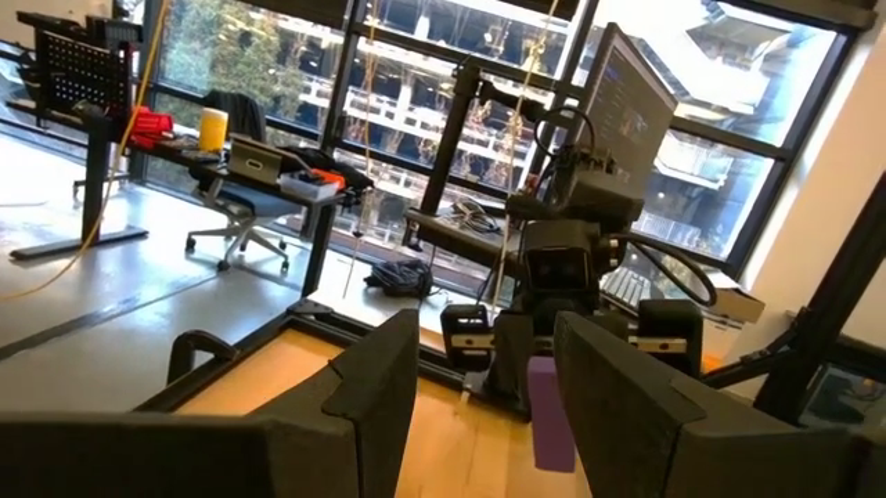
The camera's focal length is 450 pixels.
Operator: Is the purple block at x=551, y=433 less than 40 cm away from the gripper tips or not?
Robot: yep
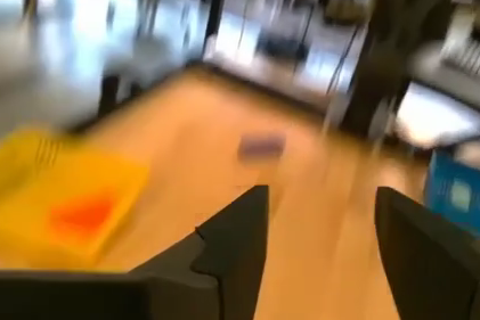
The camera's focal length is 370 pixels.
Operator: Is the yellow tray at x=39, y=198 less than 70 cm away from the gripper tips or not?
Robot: yep
